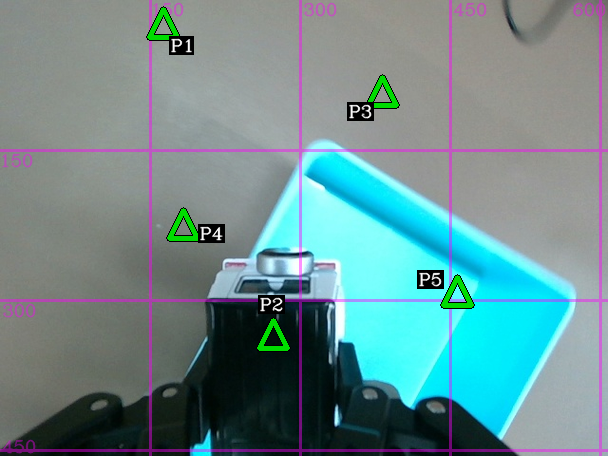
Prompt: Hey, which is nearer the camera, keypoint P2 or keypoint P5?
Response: keypoint P2

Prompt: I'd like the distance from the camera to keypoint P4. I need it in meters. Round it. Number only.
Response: 0.33

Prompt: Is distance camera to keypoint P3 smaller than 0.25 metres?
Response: No

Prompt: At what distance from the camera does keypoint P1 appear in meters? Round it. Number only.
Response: 0.31

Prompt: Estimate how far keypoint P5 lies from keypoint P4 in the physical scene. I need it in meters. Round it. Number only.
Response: 0.28

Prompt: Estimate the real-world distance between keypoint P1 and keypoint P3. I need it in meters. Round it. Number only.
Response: 0.20

